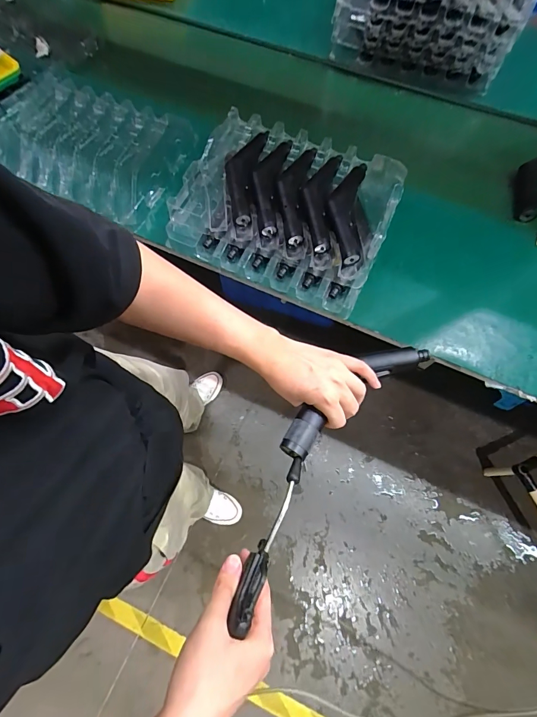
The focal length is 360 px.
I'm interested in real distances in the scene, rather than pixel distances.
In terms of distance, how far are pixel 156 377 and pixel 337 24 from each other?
90.2 cm

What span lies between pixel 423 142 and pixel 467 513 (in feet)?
3.62

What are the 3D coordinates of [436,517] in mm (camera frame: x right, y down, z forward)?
(551, 520, 1166)

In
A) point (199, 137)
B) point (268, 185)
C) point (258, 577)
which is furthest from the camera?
point (199, 137)

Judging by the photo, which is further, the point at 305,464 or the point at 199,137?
the point at 305,464

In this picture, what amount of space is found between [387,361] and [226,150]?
570 millimetres

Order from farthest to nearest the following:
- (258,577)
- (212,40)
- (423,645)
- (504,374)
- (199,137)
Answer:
1. (423,645)
2. (212,40)
3. (199,137)
4. (504,374)
5. (258,577)

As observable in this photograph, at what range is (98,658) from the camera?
1.07 meters

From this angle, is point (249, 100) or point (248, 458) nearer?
point (249, 100)

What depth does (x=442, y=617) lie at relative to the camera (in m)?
1.05

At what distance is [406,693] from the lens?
1002 millimetres

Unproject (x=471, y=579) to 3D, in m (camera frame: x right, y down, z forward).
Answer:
(0.625, 0.680, 1.095)

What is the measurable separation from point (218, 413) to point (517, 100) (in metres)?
1.19

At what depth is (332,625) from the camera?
42.08 inches

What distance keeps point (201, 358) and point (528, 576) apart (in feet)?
4.15

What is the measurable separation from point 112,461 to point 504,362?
0.63 m

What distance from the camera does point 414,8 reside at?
763mm

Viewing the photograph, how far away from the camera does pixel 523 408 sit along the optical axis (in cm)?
123.5

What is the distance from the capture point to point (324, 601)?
108.8 centimetres

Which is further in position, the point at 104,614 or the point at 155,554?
the point at 104,614

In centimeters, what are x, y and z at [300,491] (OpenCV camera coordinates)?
(10.9, 44.9, 120.5)

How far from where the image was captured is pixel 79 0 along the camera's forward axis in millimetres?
920

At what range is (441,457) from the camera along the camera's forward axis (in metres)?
1.23
